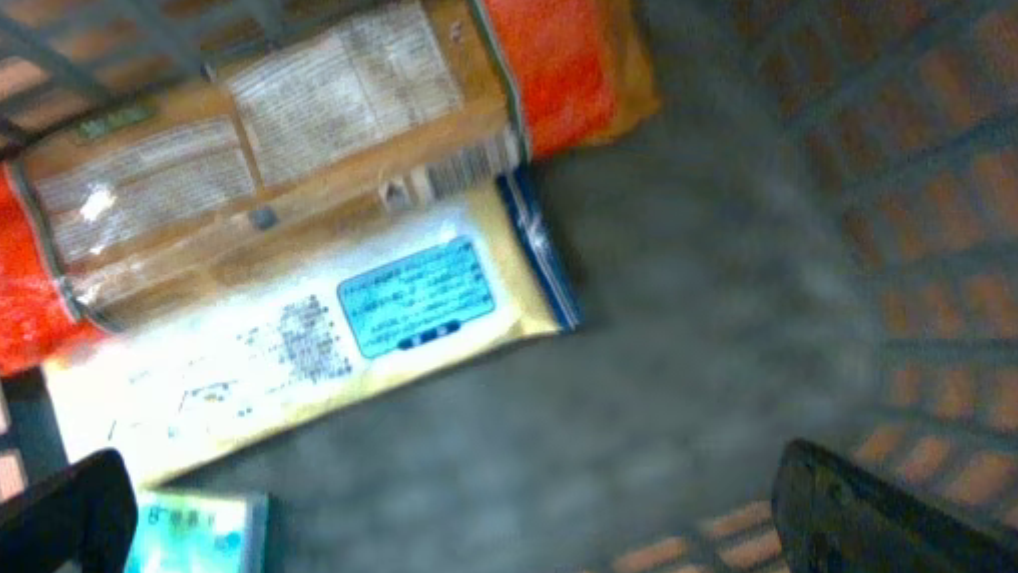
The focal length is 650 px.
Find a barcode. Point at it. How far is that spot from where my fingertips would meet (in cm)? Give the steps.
Where the fingertips would meet: pixel (452, 482), depth ≈ 9.5 cm
Barcode: pixel (489, 159), depth ≈ 26.2 cm
Forward = object depth − fingertip depth = 26.2 − 9.5 = 16.7 cm
Right of the fingertips ≈ 1.3 cm
Down from the fingertips ≈ -7.1 cm
Total distance = √(forward² + right² + down²) = √(16.7² + 1.3² + (-7.1)²) = 18.2 cm
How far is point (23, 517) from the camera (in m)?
0.071
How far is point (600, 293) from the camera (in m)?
0.287
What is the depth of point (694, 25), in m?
0.293
